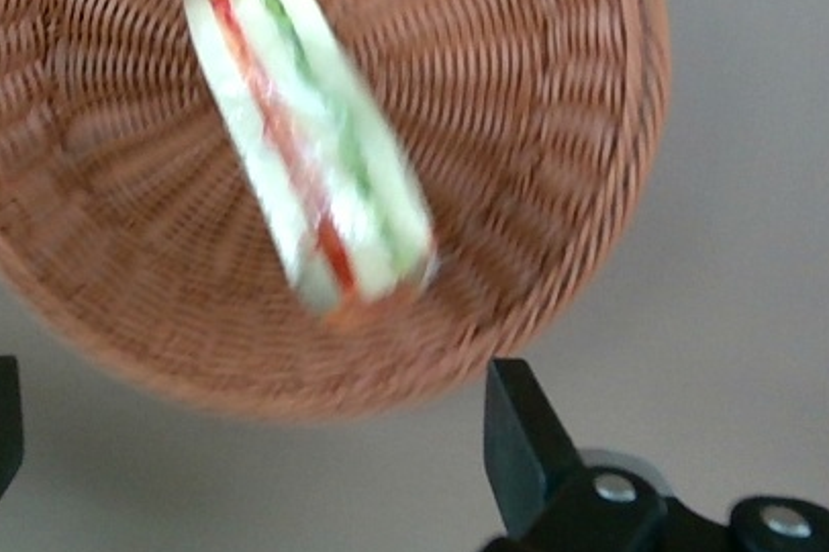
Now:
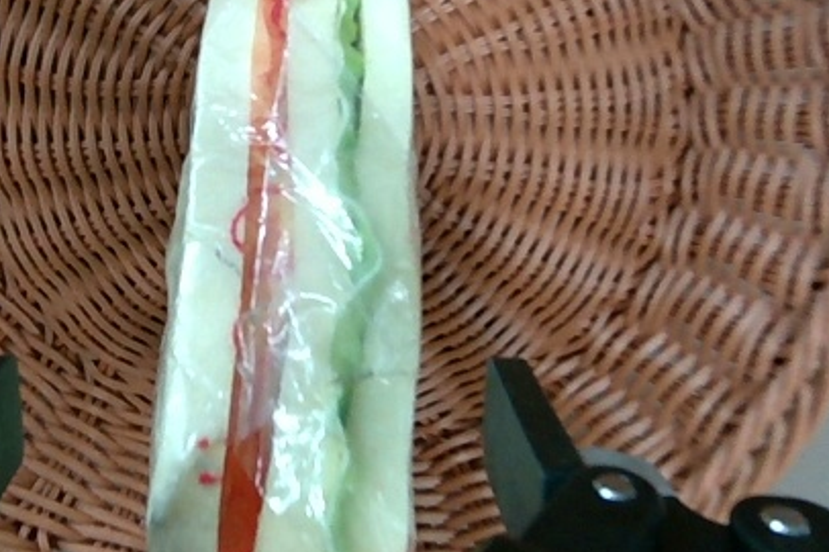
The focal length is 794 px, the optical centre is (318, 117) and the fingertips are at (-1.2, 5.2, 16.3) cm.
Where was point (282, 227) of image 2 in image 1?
[289, 120]
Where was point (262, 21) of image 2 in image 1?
[223, 27]
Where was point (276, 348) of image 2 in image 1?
[315, 175]
